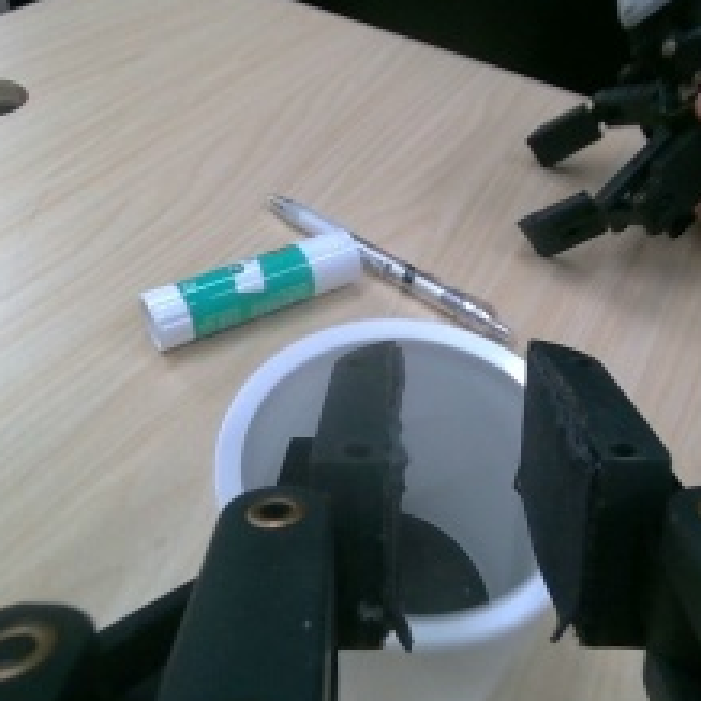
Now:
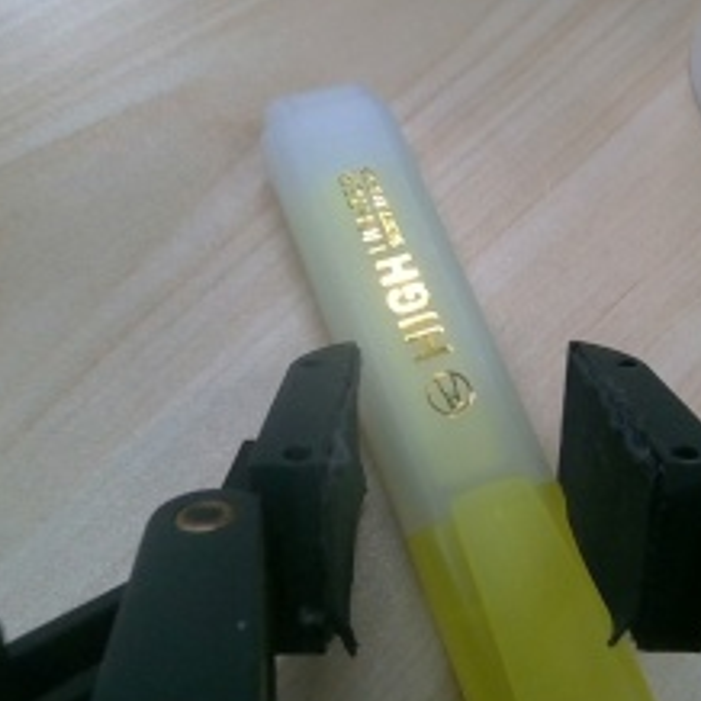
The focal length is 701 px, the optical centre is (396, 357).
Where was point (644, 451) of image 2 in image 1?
on the gripper
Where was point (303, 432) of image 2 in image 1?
on the gripper
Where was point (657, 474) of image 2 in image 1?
on the gripper
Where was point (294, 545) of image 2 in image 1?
on the gripper
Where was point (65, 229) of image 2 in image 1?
out of view
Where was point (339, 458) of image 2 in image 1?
on the gripper
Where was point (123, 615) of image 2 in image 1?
on the gripper
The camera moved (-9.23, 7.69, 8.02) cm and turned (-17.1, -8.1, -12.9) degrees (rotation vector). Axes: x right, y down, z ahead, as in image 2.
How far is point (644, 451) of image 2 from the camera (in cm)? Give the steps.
In image 1: it moves with the camera, so can't triangulate
Estimated depth ≈ 7.4 cm
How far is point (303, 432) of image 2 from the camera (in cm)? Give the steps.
In image 1: it moves with the camera, so can't triangulate
Estimated depth ≈ 7.6 cm
